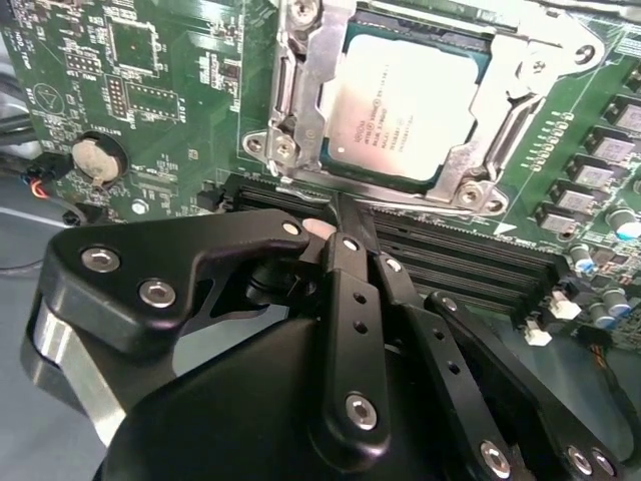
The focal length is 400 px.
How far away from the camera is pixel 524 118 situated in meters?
0.12

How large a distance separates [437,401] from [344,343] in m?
0.02

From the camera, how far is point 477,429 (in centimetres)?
7.0

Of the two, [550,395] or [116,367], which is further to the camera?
[550,395]

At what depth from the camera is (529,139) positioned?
5.30 inches

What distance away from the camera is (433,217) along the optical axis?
0.532 ft

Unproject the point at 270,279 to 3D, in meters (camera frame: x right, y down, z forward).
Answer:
(-0.013, 0.011, 0.111)

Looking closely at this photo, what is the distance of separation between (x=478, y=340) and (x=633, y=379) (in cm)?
13.3

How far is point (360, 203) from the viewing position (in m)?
0.16

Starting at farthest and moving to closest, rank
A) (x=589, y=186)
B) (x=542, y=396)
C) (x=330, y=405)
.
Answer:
(x=589, y=186) > (x=542, y=396) > (x=330, y=405)

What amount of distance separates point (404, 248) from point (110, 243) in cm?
12.2

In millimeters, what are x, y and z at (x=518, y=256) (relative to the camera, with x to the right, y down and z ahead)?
(82, 7, 162)

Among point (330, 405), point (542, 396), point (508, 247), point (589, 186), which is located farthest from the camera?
point (508, 247)

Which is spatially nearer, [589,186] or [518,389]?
[518,389]

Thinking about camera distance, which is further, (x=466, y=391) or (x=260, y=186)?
(x=260, y=186)

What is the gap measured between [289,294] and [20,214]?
0.16 meters

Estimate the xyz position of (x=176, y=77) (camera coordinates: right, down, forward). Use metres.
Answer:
(-0.051, -0.058, 0.142)

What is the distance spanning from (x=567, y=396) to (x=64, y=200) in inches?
9.78

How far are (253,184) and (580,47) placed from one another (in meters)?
0.12

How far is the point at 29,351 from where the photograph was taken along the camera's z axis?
0.07 meters

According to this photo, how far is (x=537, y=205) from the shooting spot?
0.15 meters

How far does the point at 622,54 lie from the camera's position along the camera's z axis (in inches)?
4.45

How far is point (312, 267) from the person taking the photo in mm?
115
